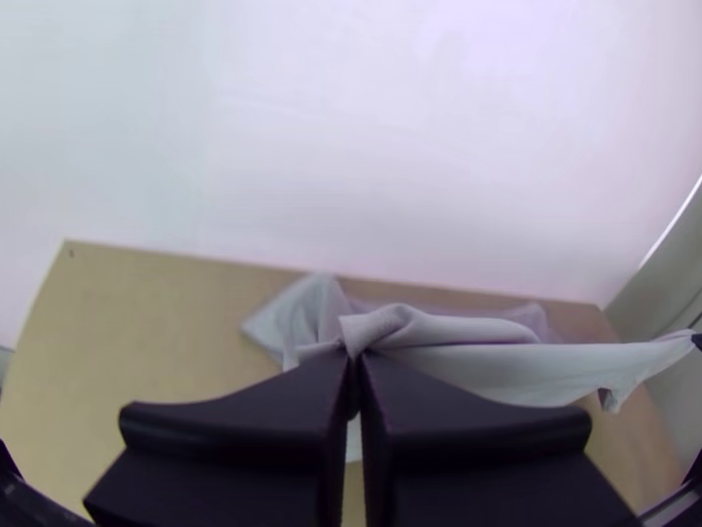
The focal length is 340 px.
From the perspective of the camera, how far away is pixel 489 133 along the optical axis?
16.43 inches

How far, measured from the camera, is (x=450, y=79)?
1.168ft

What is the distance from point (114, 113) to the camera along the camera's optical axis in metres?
0.286

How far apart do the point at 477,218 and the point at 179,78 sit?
0.468 m

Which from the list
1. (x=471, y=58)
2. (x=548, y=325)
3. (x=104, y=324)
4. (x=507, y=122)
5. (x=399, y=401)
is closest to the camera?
(x=399, y=401)

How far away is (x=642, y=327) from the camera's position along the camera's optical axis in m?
1.337

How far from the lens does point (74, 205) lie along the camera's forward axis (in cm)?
33.5

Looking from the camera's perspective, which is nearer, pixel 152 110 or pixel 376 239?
pixel 152 110

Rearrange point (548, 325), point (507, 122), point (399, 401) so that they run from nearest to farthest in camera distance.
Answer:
point (399, 401), point (507, 122), point (548, 325)

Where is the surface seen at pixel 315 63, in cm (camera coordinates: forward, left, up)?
(31.7, 3.9, 21.6)

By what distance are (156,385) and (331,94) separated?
36.3 cm

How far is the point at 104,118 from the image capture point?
11.23 inches

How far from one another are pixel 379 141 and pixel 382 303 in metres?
0.227

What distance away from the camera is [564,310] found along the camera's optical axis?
68.9 cm

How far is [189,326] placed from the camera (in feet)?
1.142

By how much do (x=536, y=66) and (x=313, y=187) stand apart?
14.02 inches

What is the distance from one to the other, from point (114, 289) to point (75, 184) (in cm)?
15.2

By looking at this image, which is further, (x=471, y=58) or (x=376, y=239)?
(x=376, y=239)

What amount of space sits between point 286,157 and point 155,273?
8.71 inches

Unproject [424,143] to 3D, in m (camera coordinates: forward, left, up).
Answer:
(0.412, -0.095, 0.156)

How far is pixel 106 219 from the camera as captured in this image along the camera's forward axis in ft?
1.195

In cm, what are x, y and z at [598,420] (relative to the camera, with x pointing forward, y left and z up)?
(44.5, -45.4, -28.8)

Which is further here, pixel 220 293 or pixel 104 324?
pixel 220 293
